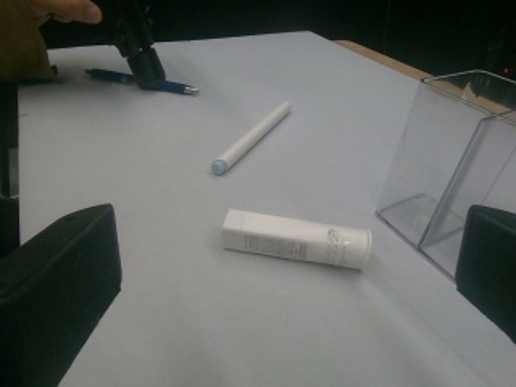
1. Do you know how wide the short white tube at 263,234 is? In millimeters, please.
23 mm
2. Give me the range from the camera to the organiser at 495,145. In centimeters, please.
17.1 cm
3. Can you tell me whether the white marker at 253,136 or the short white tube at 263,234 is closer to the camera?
The short white tube
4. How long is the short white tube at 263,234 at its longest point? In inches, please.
3.4 in
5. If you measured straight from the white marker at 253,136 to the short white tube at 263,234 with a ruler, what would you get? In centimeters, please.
13.8 cm
